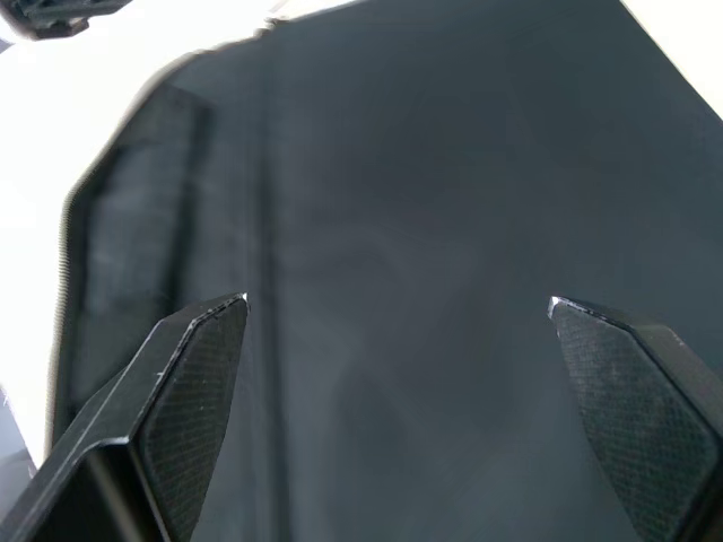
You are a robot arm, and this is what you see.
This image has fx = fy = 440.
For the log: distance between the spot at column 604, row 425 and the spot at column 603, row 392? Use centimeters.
~0.6 cm
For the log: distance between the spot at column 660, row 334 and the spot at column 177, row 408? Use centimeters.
~7.9 cm
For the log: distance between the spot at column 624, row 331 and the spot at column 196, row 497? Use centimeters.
~7.6 cm
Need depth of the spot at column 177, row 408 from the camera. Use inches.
Estimated at 2.6 in.
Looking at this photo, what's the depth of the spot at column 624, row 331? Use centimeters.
7.6 cm, roughly.
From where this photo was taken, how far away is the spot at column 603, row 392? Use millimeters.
It's roughly 81 mm from the lens.
